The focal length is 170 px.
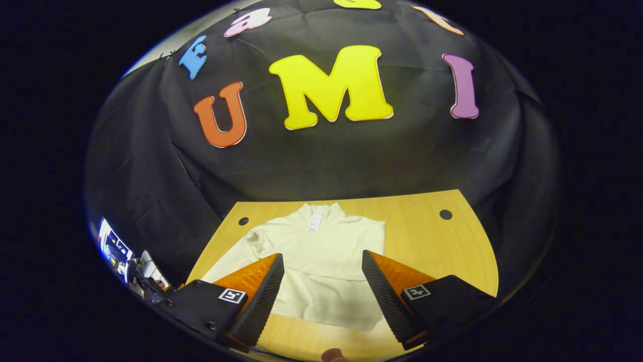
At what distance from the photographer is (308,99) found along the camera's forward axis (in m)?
0.467

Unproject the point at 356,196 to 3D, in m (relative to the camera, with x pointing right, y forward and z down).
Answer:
(0.153, 0.711, 0.058)

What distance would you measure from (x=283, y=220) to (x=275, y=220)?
37 millimetres

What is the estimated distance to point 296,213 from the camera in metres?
0.664

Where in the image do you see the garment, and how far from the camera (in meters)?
(326,251), 0.478 meters

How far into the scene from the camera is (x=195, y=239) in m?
0.739

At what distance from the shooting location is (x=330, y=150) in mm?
583

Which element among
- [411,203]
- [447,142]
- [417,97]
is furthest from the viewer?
[411,203]

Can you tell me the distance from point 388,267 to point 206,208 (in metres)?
1.112

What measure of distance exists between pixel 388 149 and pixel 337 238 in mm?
405

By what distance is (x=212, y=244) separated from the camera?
56.2 centimetres

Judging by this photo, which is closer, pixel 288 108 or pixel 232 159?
pixel 288 108

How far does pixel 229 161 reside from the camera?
0.684 metres

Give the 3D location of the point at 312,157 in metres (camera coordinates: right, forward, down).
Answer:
(-0.041, 0.612, -0.124)

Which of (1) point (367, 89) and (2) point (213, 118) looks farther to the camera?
(2) point (213, 118)

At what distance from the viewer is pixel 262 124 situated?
1.791 feet

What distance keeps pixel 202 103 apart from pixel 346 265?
0.935m

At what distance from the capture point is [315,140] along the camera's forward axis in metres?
0.565
